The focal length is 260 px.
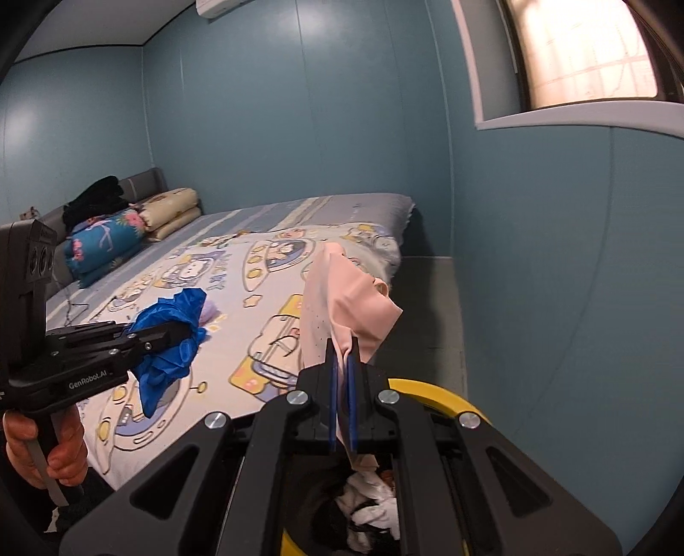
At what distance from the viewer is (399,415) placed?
0.235 ft

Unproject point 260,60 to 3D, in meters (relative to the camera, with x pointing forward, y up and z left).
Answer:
(1.325, 1.546, 0.584)

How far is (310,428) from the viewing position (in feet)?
0.234

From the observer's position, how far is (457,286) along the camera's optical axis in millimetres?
1368

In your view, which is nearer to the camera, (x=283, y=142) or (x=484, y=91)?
(x=484, y=91)

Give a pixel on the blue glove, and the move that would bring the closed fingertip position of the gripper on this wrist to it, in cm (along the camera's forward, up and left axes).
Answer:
[167,363], offset (2.0, -2.4, 12.5)

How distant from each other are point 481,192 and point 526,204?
1.370 ft

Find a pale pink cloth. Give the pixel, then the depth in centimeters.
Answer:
[342, 295], 12.6 centimeters

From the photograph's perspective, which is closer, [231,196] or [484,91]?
[484,91]

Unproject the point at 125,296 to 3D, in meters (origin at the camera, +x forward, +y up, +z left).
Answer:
(0.754, -0.071, 0.829)

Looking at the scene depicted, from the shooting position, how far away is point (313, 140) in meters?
1.570

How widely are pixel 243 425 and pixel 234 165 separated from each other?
2131mm

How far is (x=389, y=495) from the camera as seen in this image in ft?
1.072

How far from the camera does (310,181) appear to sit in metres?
1.732

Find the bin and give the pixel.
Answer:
(444, 398)

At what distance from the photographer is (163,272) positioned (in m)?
0.876

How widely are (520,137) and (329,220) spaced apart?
0.935 m

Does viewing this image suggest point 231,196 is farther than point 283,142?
Yes

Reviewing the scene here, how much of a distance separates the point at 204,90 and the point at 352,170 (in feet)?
4.778

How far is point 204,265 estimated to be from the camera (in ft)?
2.845
